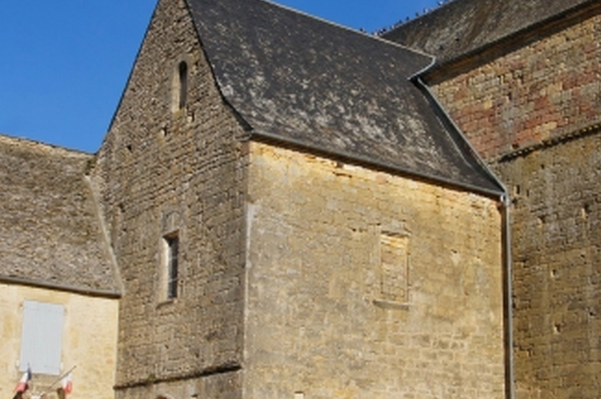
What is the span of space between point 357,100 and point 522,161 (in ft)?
12.2

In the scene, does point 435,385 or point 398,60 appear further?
point 398,60

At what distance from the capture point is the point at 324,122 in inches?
845

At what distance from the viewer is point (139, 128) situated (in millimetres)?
23721

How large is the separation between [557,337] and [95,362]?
9405 millimetres

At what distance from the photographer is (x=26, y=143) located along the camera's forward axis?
25668 millimetres

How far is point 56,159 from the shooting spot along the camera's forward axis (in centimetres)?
2566

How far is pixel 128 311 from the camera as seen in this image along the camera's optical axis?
2267 cm

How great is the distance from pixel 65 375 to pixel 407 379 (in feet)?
22.6

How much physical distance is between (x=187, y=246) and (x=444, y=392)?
5.75 meters

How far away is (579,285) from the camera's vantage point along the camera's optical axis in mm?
21026

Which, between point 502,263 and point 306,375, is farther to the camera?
point 502,263

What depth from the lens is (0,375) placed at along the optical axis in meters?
21.1

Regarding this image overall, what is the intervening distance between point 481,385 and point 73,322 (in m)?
8.41

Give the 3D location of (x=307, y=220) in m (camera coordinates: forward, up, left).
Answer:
(20.05, -0.39, -0.14)

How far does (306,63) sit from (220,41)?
7.05 feet

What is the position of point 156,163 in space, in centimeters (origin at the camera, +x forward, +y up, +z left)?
(2279, 76, 303)

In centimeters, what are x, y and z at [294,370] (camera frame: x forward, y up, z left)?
(1913, -302, 9)

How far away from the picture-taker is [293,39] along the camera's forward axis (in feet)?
79.2

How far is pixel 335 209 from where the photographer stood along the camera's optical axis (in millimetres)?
20496
